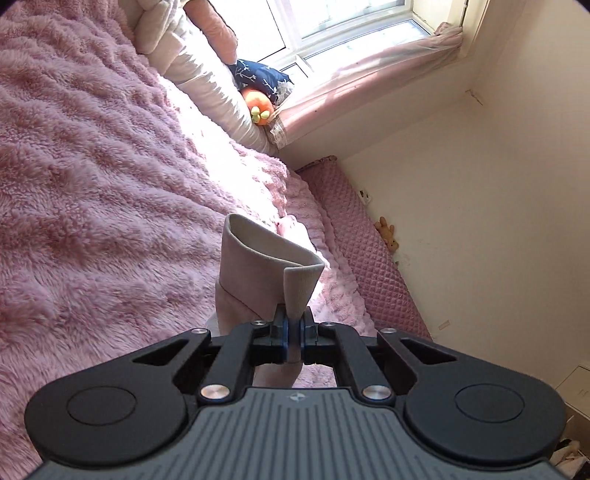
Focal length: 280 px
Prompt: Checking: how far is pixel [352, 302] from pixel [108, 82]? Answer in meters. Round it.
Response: 1.8 m

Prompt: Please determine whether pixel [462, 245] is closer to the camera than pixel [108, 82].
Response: no

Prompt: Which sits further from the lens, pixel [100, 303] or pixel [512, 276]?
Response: pixel [512, 276]

